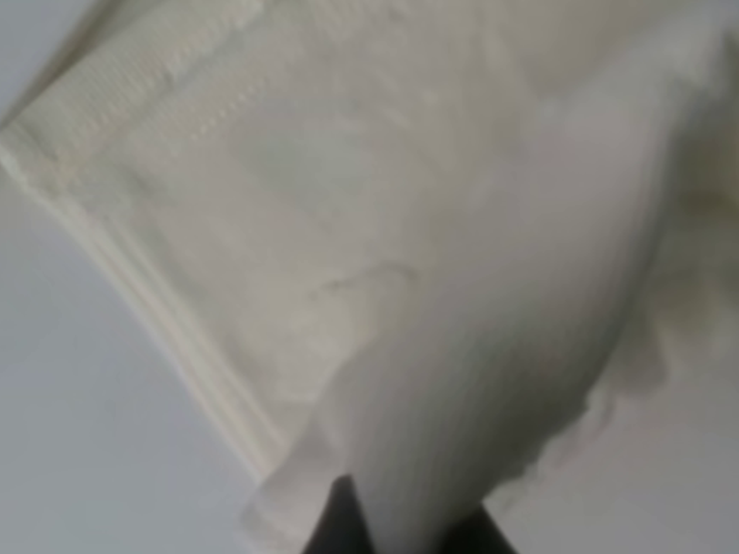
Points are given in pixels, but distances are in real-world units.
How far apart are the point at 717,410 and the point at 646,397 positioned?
1.6 centimetres

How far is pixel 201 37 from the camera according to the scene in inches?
8.18

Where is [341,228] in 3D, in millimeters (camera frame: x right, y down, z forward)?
(-7, -12, 205)

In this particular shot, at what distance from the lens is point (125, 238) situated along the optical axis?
0.666 ft

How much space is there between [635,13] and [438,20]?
0.046m

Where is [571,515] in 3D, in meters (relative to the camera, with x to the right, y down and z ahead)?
(0.045, 0.053, 0.193)

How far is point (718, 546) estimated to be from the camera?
190mm

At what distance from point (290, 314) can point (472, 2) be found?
0.283ft

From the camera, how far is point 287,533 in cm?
19.5

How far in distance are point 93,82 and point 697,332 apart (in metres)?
0.154

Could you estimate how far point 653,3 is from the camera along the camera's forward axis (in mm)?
206

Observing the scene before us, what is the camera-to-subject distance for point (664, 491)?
0.193 meters

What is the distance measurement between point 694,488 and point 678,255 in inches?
2.06

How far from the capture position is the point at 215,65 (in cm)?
20.8

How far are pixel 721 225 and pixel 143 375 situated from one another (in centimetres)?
13.8

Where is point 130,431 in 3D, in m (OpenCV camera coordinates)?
(-0.055, 0.036, 0.199)

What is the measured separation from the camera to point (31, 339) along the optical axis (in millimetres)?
202

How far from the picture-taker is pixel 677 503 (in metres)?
0.192
